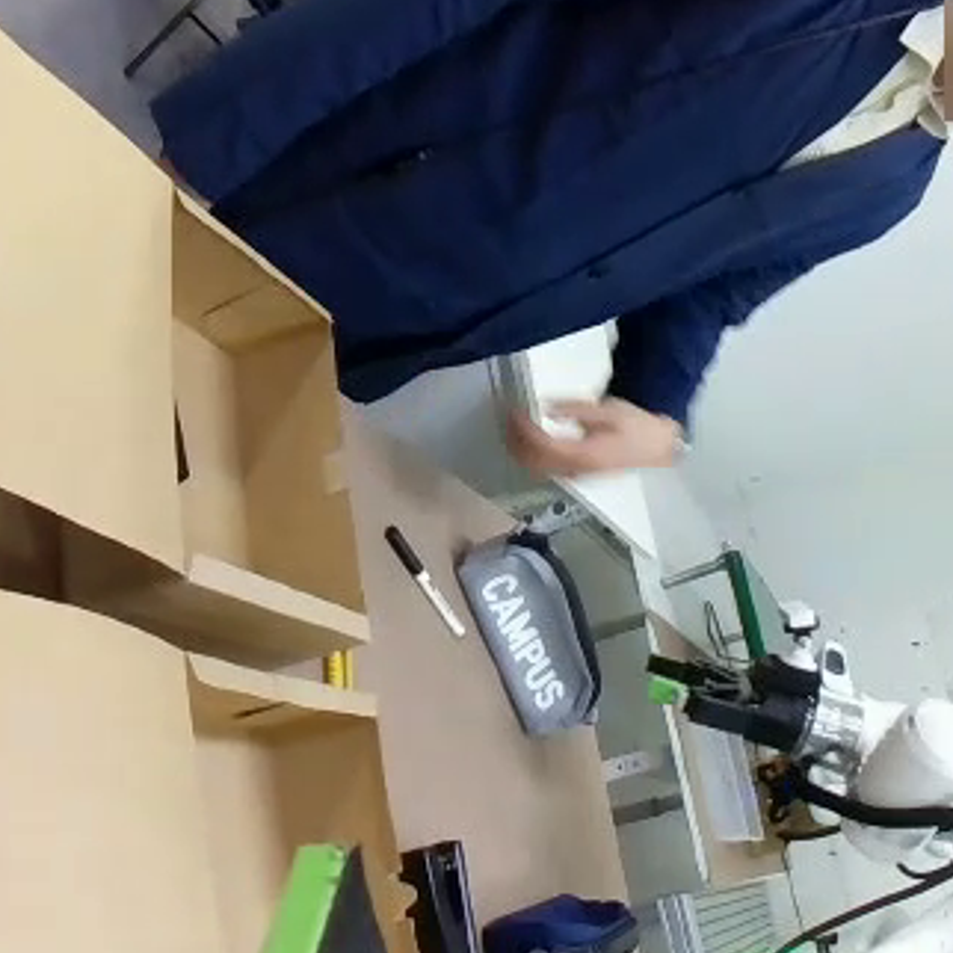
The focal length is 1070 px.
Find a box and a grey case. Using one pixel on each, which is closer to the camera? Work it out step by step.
Box: pixel (102, 327), depth ≈ 45.5 cm
Grey case: pixel (522, 593), depth ≈ 107.3 cm
Comparison: 45.5 < 107.3
Closer: box
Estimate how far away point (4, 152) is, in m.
0.391
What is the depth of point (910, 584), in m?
3.729
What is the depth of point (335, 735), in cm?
64.3
